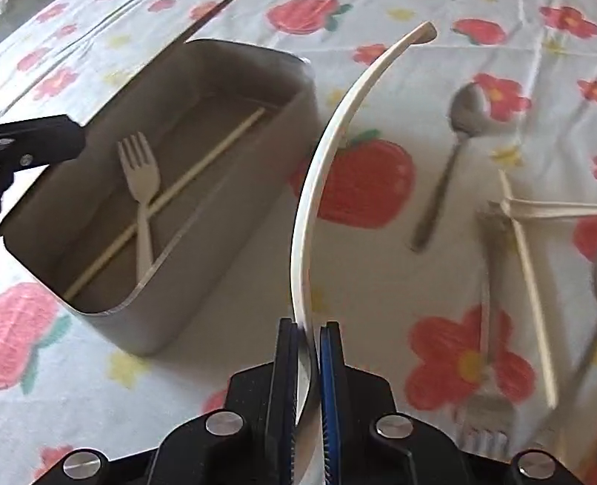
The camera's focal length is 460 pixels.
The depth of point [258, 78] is thirty-two centimetres.
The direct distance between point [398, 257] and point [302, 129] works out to ten centimetres.
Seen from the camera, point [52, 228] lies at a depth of twenty-seven centimetres.
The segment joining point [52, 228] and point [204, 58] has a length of seventeen centimetres.
